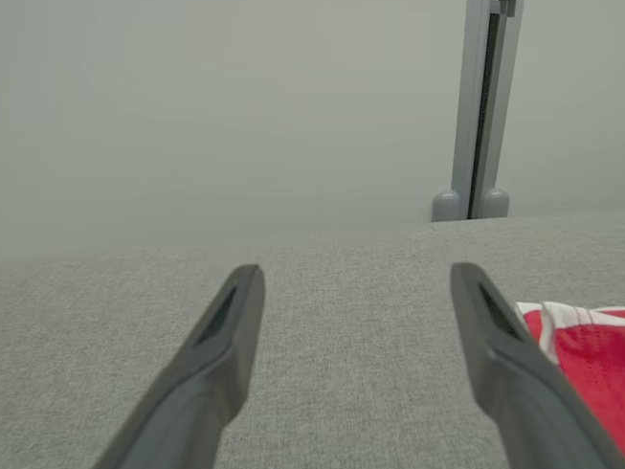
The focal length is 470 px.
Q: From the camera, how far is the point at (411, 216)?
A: The camera is 69.4 cm from the point at (411, 216).
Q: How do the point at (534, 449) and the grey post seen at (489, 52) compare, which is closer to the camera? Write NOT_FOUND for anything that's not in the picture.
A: That would be the point at (534, 449).
